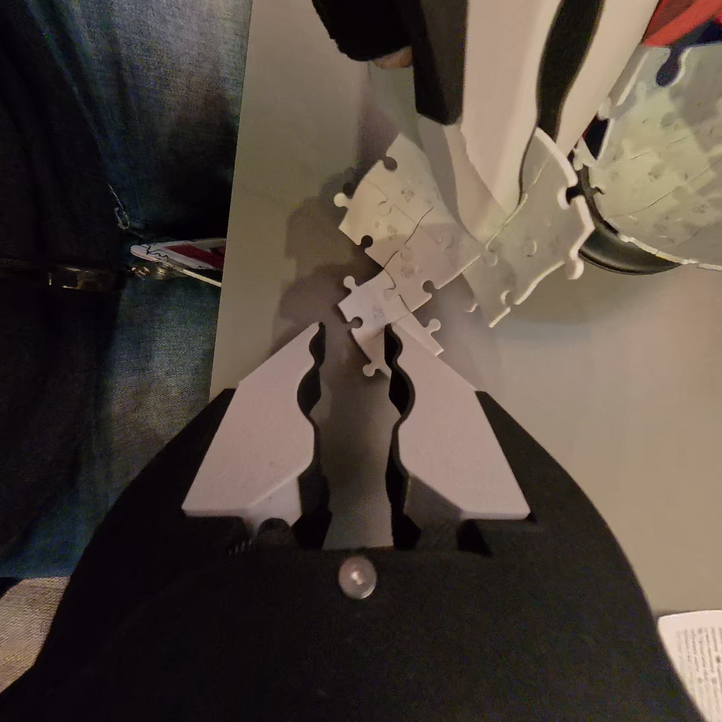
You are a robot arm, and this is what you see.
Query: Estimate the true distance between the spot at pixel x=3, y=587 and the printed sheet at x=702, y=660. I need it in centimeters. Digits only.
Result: 48.6
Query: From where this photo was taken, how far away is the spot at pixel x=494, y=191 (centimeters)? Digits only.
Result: 9.5
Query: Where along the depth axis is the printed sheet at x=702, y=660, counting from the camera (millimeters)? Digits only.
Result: 150
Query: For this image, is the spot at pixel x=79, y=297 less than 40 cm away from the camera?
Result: yes
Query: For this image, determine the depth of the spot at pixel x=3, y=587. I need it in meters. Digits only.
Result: 0.272
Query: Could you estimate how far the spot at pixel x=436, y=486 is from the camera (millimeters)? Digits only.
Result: 68
